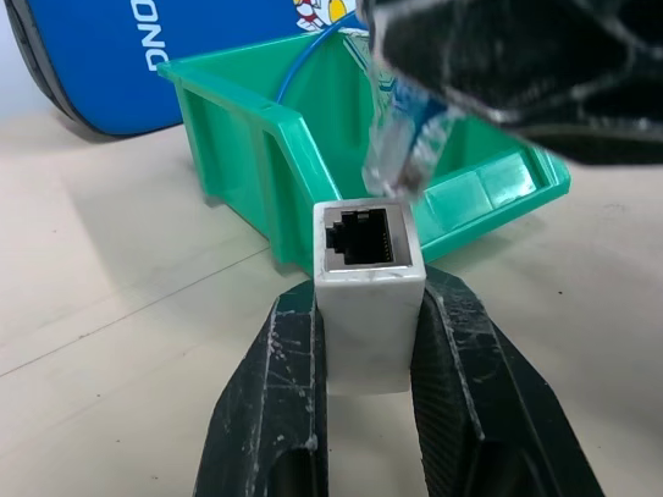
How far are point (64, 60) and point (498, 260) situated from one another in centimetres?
32.2

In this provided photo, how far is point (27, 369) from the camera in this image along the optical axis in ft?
0.539

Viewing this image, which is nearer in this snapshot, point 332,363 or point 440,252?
point 332,363

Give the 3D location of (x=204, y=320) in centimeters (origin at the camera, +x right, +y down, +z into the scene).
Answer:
(-4.8, 2.7, 18.2)

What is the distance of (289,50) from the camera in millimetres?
280

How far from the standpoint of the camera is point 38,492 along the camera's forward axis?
123 millimetres

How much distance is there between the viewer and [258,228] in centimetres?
23.7

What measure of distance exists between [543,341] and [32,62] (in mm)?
438

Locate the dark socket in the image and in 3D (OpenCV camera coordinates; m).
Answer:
(366, 235), at (0.006, -0.002, 0.088)

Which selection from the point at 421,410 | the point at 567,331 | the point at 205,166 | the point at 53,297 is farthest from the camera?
the point at 205,166

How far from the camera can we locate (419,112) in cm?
6.5

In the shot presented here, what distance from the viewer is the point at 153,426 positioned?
0.140 metres

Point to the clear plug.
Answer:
(402, 141)

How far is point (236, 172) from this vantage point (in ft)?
0.758

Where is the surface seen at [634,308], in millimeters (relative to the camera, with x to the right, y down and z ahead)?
(105, 21, 168)

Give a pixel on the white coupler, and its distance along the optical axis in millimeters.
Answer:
(369, 290), 77 millimeters

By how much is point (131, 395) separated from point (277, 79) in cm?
19.5

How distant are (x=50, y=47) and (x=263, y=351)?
354 millimetres

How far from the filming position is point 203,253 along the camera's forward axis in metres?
0.225

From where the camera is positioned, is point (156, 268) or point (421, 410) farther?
point (156, 268)
